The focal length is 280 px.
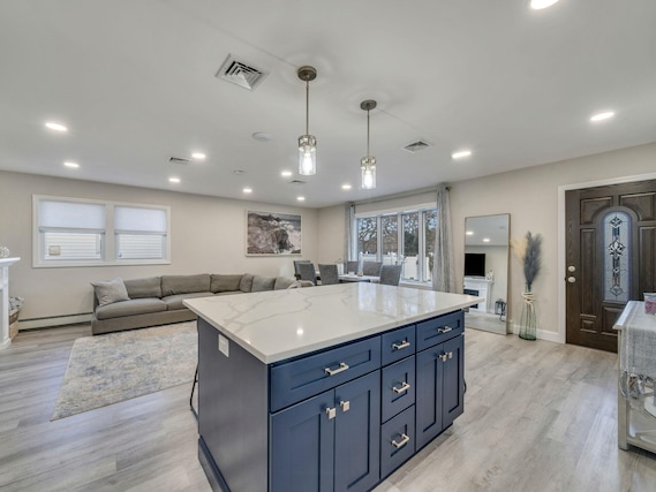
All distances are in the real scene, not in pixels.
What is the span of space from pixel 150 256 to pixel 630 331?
666cm

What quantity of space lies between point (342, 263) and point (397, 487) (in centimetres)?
556

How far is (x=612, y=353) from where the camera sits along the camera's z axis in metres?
3.62

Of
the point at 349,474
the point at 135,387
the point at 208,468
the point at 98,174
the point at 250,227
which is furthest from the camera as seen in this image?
the point at 250,227

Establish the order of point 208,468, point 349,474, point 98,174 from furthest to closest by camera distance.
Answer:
point 98,174 → point 208,468 → point 349,474

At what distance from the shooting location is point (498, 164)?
411 centimetres

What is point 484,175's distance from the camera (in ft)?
15.5

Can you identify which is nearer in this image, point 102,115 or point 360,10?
point 360,10

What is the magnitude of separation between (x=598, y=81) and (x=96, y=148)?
4933 mm

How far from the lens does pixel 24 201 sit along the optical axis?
441 centimetres

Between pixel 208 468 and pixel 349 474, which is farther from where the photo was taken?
pixel 208 468

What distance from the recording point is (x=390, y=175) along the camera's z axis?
4674 millimetres

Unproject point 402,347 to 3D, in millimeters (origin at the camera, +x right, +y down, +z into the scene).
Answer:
(419, 570, 1590)

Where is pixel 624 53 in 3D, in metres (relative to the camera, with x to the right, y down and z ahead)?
(1.86, -1.21, 1.81)

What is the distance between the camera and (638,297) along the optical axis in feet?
11.2

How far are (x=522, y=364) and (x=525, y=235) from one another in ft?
6.56

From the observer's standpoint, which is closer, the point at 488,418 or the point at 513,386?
the point at 488,418

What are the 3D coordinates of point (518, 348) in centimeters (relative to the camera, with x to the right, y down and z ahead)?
(253, 137, 381)

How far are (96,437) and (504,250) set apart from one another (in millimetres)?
5318

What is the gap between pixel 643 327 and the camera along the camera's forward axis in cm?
176

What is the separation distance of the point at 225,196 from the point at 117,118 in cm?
380

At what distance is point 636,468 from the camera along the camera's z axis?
69.4 inches

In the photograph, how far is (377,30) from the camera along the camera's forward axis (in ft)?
5.20
